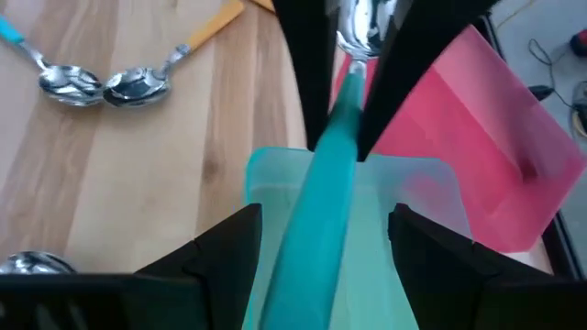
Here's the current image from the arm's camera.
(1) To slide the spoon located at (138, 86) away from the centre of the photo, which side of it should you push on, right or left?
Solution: right
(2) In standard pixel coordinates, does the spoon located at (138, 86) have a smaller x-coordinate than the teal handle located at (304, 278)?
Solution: yes
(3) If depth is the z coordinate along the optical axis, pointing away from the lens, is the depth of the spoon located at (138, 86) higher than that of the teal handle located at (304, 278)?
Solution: yes
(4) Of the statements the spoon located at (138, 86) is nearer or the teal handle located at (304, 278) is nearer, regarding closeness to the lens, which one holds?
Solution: the teal handle is nearer
